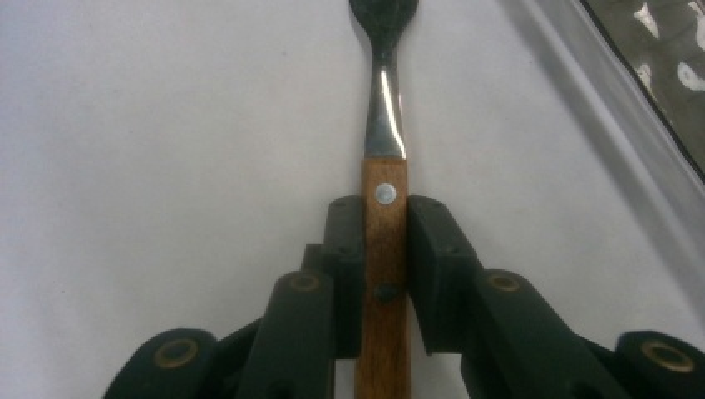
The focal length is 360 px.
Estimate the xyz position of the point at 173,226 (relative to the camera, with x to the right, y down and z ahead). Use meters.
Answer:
(-0.055, 0.009, 0.112)

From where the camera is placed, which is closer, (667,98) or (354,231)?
(354,231)

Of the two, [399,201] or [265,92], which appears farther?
[265,92]

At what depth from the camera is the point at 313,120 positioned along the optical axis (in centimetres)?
11.7

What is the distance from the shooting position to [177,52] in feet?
0.39

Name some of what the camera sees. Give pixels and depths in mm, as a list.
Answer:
- fork (383, 241): 86 mm

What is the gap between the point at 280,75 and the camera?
0.391 feet

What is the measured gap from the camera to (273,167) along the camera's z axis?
11.5 centimetres

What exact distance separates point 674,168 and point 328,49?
119 millimetres

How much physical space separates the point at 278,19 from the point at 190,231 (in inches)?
3.00

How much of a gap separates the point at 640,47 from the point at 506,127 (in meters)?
0.04

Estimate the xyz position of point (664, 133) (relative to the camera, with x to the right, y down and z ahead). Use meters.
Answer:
(0.101, -0.021, 0.116)

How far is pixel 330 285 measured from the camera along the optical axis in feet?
0.21

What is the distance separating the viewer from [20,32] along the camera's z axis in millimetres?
120

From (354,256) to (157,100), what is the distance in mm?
92

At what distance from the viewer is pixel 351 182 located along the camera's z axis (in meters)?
0.11

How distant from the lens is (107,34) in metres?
0.12
